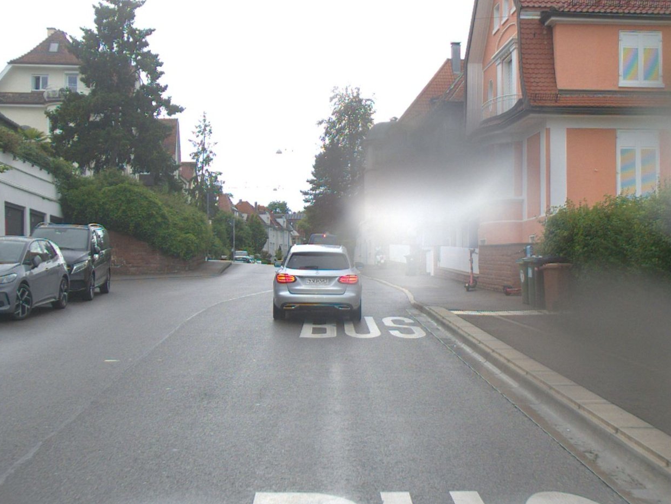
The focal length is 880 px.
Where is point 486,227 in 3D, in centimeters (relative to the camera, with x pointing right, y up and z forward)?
(554, 85, 3209)

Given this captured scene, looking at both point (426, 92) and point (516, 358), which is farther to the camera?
point (426, 92)

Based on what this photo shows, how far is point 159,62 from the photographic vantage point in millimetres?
46689

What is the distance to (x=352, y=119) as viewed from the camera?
7015 centimetres

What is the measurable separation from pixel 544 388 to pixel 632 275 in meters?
8.02

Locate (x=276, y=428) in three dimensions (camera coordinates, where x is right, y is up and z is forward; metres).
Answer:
(-0.50, -1.43, 7.48)

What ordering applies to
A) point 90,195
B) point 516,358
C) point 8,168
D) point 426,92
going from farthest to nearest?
point 426,92 > point 90,195 > point 8,168 > point 516,358

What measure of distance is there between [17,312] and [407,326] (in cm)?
744

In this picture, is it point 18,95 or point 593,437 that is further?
point 18,95

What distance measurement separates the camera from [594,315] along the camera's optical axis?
1629cm

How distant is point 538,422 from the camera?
7705 mm

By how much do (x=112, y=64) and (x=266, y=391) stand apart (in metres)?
39.0

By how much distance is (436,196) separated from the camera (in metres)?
44.3

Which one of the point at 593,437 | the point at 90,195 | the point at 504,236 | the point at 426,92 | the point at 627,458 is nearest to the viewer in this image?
the point at 627,458

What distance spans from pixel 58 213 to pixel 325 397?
31.4 m

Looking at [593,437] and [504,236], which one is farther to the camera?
[504,236]

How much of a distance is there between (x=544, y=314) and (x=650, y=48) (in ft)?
50.1

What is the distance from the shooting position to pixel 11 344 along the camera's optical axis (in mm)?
13221

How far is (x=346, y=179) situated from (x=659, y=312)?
2260 inches

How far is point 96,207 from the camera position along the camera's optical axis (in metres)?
38.5

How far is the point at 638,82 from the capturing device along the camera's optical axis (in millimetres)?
28368

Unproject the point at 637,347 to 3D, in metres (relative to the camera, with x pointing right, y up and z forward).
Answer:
(3.98, -1.19, 11.52)

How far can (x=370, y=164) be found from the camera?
6172cm
